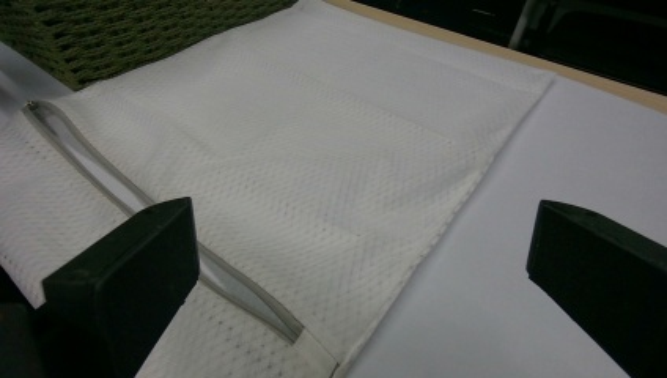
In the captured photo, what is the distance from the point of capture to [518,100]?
1.190 feet

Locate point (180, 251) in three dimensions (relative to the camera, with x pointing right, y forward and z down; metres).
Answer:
(-0.036, 0.082, 0.015)

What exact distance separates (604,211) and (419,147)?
0.150 metres

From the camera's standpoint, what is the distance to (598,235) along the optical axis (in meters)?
0.072

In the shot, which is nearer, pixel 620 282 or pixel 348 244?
pixel 620 282

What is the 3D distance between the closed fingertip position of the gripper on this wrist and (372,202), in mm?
149

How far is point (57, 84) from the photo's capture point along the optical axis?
0.373 metres

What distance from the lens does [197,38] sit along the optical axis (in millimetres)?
439

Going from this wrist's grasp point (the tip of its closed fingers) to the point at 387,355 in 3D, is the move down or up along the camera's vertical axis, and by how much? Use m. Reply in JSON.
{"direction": "down", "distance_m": 0.082}

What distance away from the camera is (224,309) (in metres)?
0.199

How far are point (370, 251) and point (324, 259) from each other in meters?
0.031

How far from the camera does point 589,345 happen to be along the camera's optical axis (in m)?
0.192

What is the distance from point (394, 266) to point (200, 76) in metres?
0.306

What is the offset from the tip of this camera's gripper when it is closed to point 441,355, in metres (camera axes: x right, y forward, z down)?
(0.051, 0.074, 0.082)

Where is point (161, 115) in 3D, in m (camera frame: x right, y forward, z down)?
(-0.166, 0.330, -0.072)

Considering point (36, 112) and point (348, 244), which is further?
point (36, 112)

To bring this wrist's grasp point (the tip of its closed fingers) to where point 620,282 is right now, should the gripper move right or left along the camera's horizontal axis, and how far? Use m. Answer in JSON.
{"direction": "right", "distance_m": 0.048}

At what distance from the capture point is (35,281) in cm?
21.1

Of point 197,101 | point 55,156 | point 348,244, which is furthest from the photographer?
point 197,101

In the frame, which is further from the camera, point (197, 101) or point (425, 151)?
point (197, 101)

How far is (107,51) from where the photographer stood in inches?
14.22

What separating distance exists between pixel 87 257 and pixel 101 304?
0.037 feet

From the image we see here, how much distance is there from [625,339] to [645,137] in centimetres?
36.1

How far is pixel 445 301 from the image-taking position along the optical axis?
0.207 meters

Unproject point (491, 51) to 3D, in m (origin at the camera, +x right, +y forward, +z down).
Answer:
(0.208, 0.442, -0.180)

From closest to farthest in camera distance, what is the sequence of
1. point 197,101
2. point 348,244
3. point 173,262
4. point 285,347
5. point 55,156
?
1. point 173,262
2. point 285,347
3. point 348,244
4. point 55,156
5. point 197,101

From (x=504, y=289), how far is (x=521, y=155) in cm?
14.0
